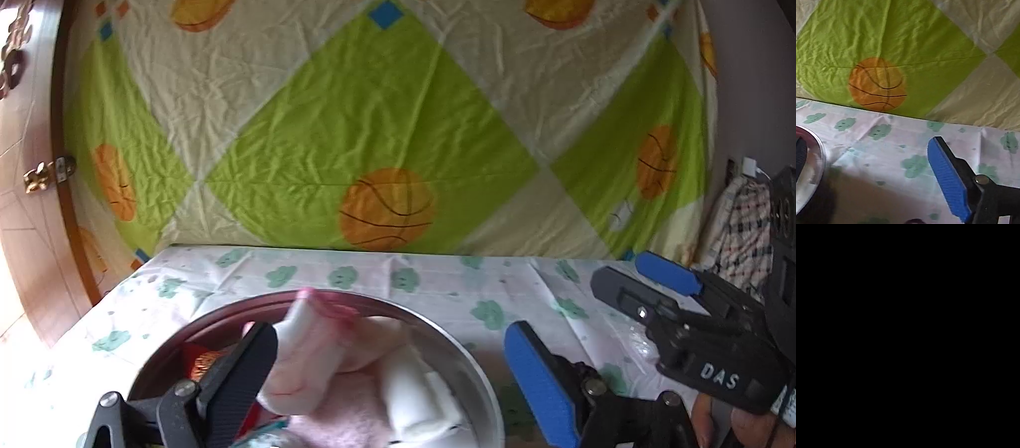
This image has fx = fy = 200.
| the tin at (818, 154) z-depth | 25 centimeters |
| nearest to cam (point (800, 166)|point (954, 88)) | point (800, 166) |
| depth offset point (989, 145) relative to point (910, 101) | -8 centimeters |
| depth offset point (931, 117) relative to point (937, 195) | 20 centimeters |
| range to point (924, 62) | 39 centimeters |
